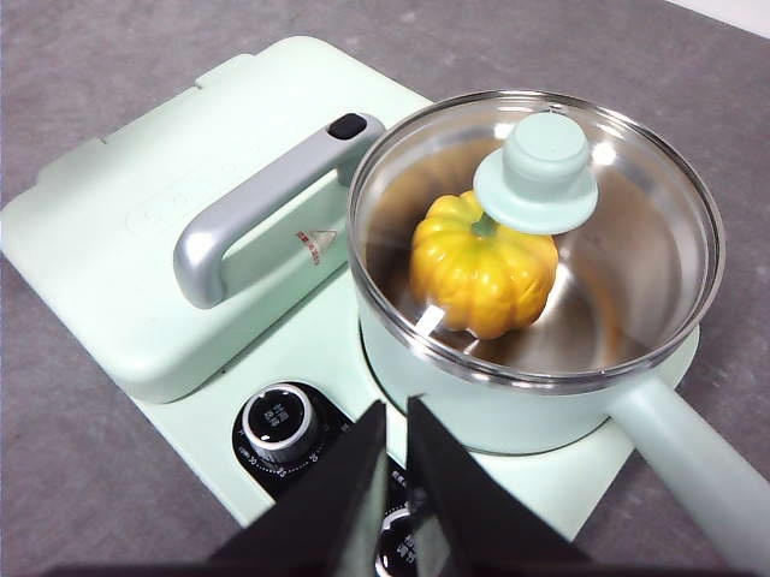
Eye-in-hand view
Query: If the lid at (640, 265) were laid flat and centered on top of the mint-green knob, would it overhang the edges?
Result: Yes
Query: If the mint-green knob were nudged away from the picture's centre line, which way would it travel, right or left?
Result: Right
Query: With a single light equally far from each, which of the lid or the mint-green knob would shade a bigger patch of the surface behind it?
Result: The lid
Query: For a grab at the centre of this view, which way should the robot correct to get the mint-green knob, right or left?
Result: Right
